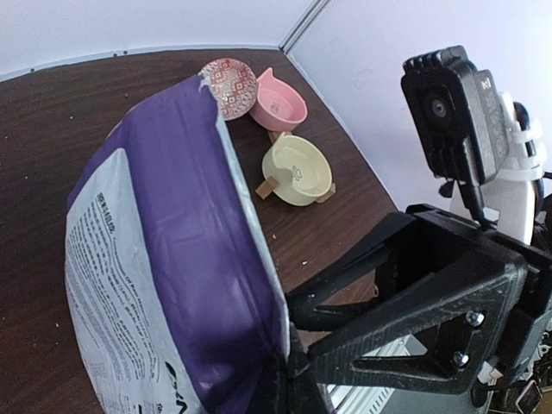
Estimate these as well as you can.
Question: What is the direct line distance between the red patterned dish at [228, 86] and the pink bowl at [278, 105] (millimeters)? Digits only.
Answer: 117

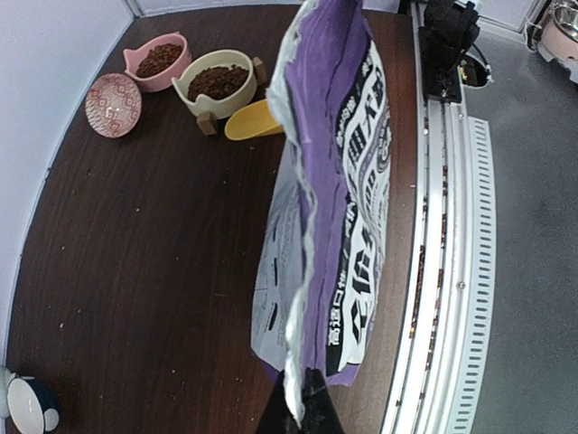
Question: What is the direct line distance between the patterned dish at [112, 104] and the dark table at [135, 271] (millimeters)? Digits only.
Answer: 327

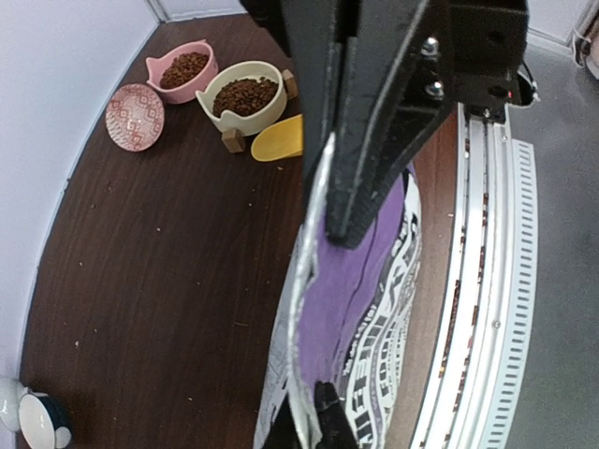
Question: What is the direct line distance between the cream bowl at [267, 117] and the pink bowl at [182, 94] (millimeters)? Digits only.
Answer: 175

